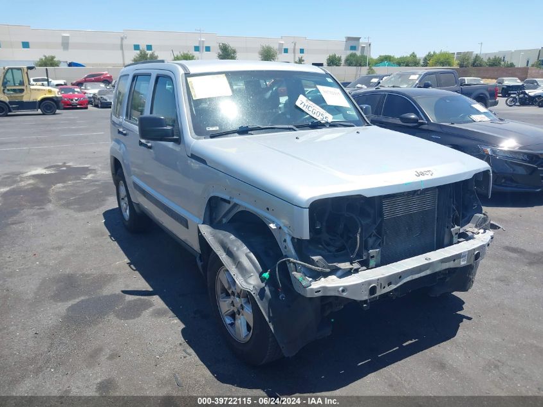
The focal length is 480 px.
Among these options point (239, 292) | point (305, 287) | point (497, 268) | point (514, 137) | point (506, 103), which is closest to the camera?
point (305, 287)

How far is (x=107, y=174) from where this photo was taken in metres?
10.4

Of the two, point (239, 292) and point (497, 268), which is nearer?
point (239, 292)

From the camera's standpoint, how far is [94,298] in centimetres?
467

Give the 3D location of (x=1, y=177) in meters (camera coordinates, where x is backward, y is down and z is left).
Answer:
(-10.08, -0.56, 5.73)

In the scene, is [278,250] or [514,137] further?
[514,137]

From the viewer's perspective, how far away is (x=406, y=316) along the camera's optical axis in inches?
165

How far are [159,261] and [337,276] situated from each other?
3048mm

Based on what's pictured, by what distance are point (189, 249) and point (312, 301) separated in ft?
5.64

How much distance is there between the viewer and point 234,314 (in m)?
3.66

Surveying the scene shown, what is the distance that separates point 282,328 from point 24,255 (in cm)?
413

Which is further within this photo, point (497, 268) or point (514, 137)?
point (514, 137)

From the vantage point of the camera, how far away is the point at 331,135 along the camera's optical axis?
433cm

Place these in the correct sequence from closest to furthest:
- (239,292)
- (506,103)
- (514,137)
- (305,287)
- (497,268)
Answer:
(305,287) → (239,292) → (497,268) → (514,137) → (506,103)

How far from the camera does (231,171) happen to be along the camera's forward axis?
3.51 meters

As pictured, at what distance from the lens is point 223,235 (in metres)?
3.48

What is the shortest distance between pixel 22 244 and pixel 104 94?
27.5 meters

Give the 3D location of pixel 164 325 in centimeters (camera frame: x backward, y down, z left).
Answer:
(-412, 106, 93)

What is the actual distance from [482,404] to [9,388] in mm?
3190

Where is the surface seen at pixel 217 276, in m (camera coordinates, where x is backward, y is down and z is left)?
(-3.68, 0.56, 0.42)

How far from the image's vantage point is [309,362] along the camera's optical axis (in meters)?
3.55

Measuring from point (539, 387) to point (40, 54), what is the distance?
3162 inches

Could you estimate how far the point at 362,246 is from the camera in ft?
10.5
